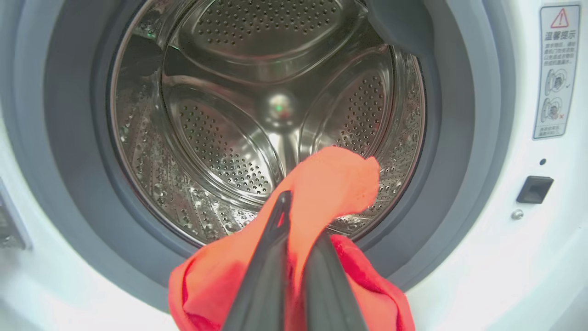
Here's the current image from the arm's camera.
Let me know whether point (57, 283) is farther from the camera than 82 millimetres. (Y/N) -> Y
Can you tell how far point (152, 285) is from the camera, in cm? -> 21.6 centimetres
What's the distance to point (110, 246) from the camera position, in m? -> 0.213 metres
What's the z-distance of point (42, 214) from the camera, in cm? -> 16.2 centimetres
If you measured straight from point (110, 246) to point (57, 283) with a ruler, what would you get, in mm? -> 48 millimetres
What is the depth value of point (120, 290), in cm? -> 19.0 centimetres
